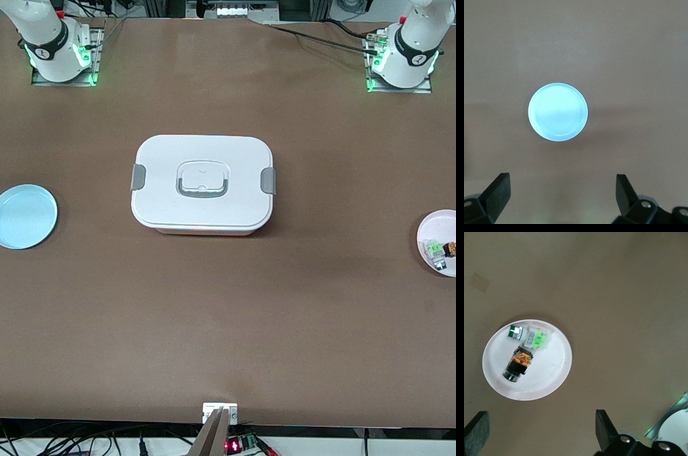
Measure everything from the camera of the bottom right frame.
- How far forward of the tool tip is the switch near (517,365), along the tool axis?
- Approx. 19.6 centimeters.
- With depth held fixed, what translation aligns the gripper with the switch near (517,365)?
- Correction is 6.4 centimeters to the left and 0.7 centimeters up.
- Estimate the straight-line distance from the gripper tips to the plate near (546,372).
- Roughly 24.9 centimeters.
